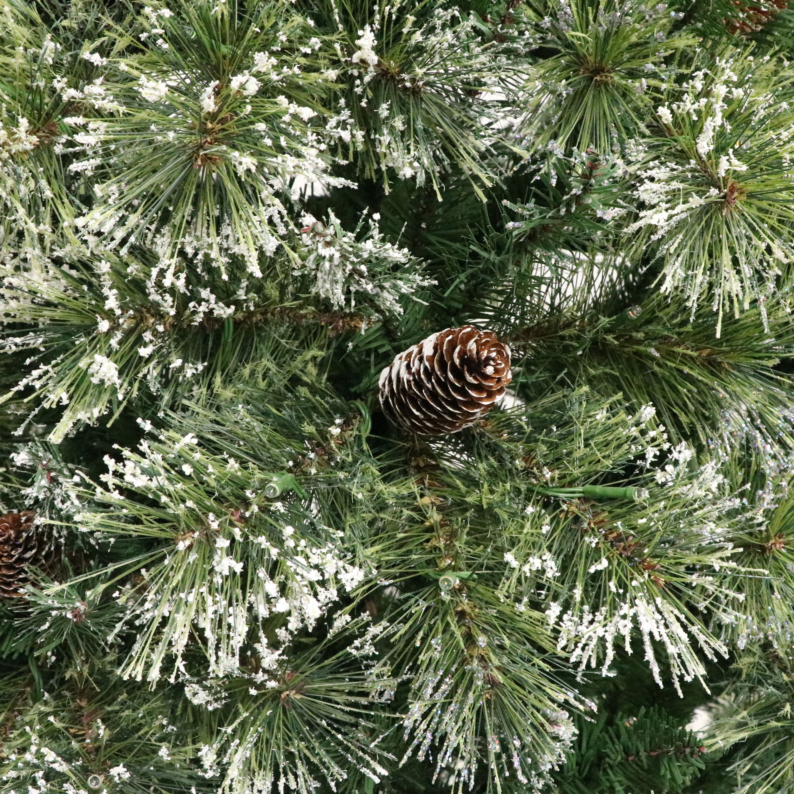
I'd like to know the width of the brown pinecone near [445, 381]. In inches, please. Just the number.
1.7
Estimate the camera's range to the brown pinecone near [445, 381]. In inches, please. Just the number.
22.0
